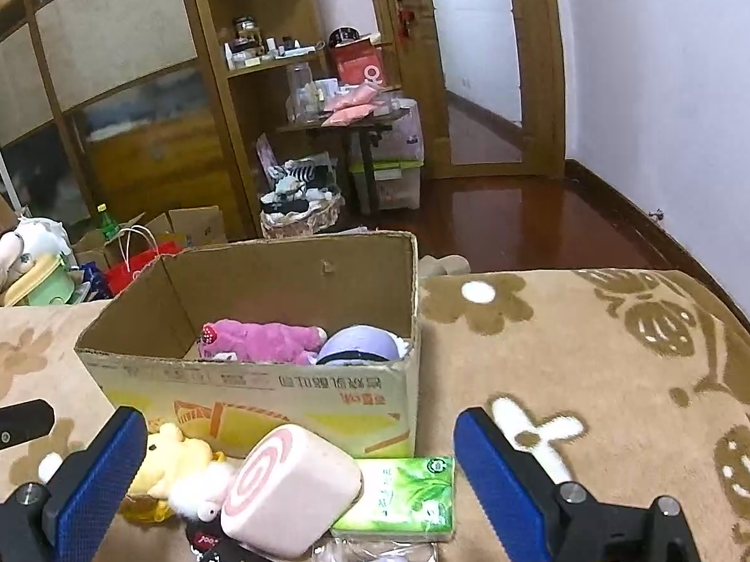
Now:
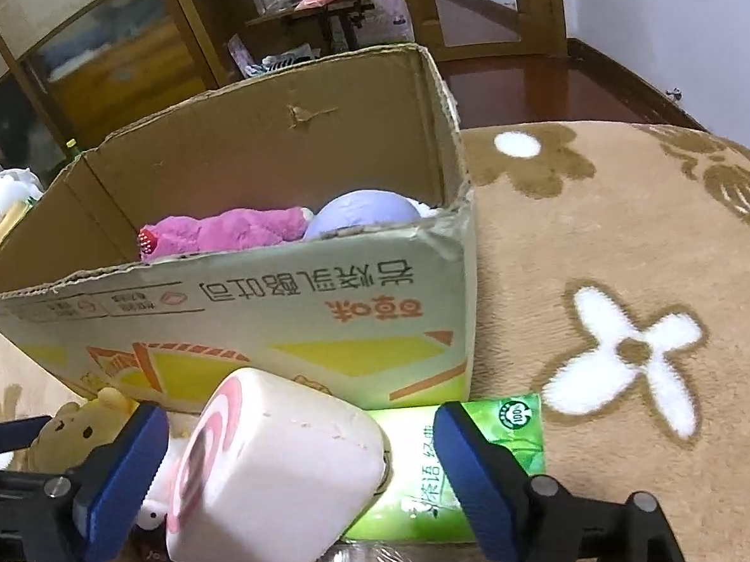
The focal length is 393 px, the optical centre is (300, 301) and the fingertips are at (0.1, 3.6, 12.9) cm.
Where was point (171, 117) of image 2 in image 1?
[237, 249]
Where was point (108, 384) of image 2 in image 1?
[173, 423]
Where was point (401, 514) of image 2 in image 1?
[366, 515]
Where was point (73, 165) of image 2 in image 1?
[152, 261]
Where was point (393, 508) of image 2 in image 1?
[361, 512]
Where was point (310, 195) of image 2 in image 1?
[324, 319]
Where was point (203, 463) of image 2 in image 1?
[259, 477]
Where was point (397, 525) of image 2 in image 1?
[364, 521]
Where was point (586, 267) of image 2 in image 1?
[507, 385]
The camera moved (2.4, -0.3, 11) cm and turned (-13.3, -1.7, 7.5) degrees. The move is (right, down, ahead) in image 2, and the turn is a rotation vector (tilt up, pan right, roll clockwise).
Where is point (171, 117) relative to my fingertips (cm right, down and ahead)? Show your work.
In image 1: (237, 249)
Lens distortion: too large to triangulate
Estimated depth ~ 21.2 cm
Right of the camera ~ -7.9 cm
Down from the camera ~ -11.3 cm
Offset = (right, down, depth) - fingertips = (-7.9, -11.3, 21.2) - (0.1, 3.6, 12.9) = (-8.0, -14.9, 8.3) cm
Between the fingers? no
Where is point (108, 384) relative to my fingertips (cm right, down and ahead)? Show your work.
In image 1: (173, 423)
Lens distortion: too large to triangulate
Estimated depth ~ 19.2 cm
Right of the camera ~ -10.5 cm
Down from the camera ~ 4.5 cm
Offset = (right, down, depth) - fingertips = (-10.5, 4.5, 19.2) - (0.1, 3.6, 12.9) = (-10.6, 0.9, 6.3) cm
Between the fingers? no
